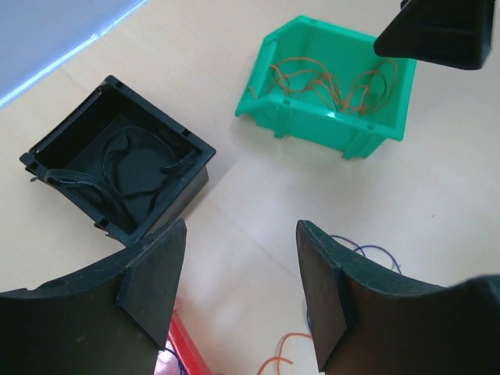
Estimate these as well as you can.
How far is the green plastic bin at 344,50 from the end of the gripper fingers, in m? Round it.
I estimate 0.30 m.
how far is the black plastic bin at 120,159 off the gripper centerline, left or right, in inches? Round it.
Around 6 in to the left.
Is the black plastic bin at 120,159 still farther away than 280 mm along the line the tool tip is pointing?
No
